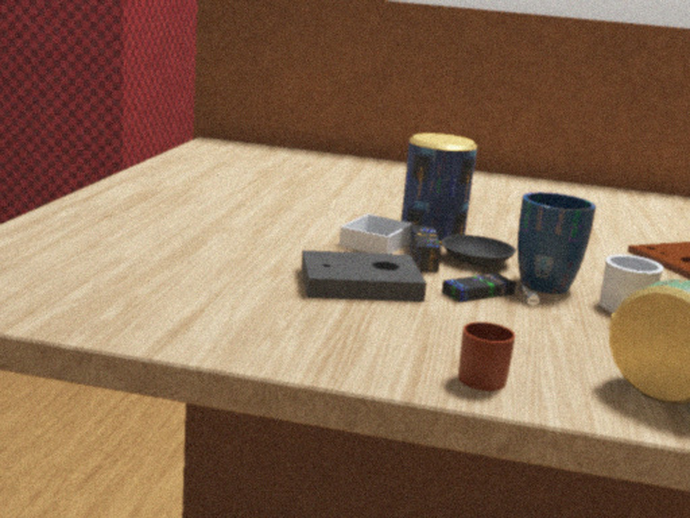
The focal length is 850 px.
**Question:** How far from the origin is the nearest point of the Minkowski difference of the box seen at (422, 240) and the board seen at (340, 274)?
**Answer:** 9 millimetres

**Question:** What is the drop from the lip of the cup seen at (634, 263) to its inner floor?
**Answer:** 40 millimetres

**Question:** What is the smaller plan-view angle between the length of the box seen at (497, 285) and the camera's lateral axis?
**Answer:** 31°

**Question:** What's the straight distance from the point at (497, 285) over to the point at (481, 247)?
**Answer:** 135 millimetres

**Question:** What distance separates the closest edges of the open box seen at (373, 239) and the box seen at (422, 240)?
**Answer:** 8 millimetres

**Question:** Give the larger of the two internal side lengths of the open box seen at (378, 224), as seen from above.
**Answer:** 64 millimetres

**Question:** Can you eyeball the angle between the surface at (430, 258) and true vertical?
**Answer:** 0°

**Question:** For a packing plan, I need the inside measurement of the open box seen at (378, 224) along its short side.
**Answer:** 52 millimetres

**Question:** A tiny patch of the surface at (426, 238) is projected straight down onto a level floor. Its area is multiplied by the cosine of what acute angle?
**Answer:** 0°

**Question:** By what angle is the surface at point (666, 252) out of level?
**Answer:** 1°

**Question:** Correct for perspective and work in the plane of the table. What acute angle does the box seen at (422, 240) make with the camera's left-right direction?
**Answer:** 90°

